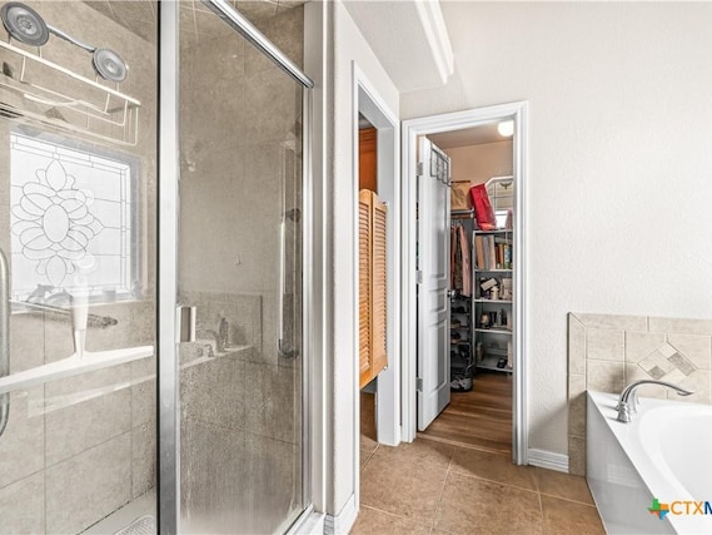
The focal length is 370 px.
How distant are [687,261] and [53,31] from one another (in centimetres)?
281

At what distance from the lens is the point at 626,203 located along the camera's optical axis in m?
1.96

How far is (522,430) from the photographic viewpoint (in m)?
2.14

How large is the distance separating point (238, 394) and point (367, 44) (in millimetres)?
1772

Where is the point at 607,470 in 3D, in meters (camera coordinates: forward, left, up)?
(1.64, -1.12, -0.91)

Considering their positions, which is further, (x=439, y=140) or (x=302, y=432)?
(x=439, y=140)

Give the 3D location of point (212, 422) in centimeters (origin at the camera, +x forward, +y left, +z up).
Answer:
(115, 45, -49)

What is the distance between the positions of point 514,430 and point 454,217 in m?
2.23

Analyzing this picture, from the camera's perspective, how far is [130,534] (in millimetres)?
1250

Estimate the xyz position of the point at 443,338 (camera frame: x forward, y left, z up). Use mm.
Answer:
(2898, -693, -564)

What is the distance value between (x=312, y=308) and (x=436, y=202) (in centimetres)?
154

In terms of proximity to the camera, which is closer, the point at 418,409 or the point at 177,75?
the point at 177,75

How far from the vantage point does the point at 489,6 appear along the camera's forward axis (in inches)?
87.3

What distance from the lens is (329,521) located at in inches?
60.8

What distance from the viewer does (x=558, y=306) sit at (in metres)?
2.10

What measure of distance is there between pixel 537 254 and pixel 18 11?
7.76ft

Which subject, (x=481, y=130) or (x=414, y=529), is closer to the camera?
(x=414, y=529)

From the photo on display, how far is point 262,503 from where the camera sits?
1.36m

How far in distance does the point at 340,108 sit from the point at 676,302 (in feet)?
6.37

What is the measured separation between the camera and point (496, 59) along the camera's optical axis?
7.29 feet

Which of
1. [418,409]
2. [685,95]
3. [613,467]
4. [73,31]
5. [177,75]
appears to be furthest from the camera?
[418,409]

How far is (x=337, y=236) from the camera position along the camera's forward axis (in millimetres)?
1564

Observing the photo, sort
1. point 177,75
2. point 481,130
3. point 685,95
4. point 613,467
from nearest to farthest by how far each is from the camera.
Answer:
point 177,75, point 613,467, point 685,95, point 481,130
